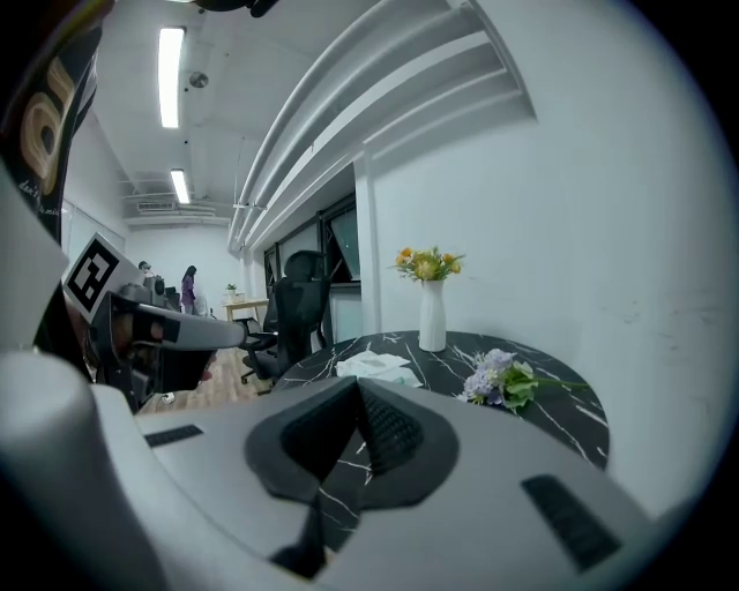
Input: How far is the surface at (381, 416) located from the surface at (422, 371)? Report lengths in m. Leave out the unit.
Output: 0.413
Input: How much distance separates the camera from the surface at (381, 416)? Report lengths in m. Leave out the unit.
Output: 0.082
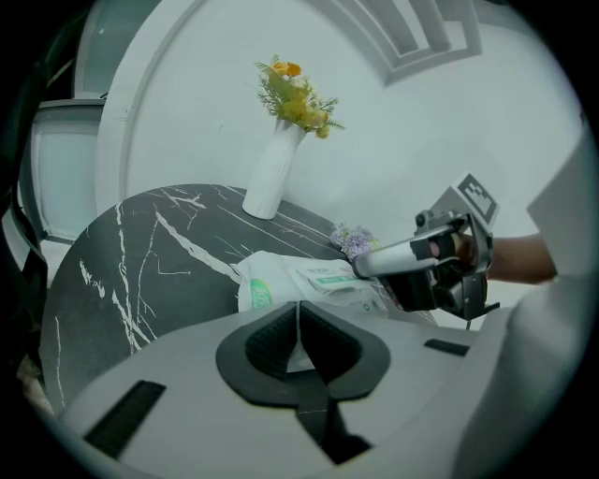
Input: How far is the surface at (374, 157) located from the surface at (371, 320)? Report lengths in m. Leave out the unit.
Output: 0.779
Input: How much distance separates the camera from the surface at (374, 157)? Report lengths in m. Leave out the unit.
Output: 0.610
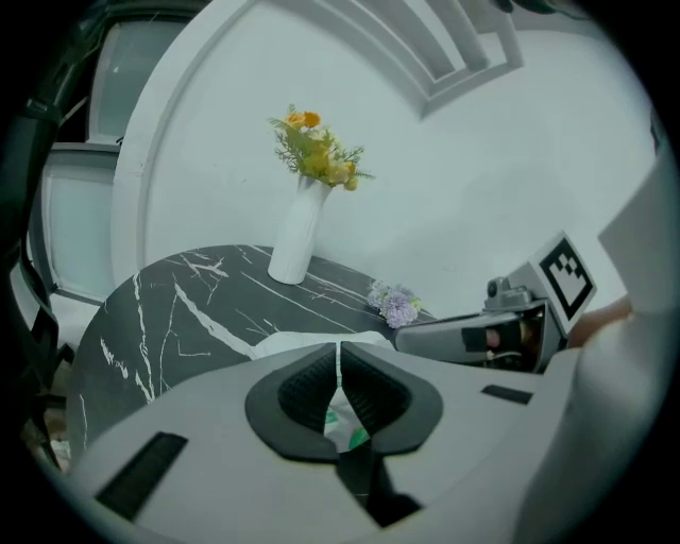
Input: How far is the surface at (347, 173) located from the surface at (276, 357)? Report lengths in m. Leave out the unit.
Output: 0.324
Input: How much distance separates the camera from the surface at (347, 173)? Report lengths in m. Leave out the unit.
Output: 0.292
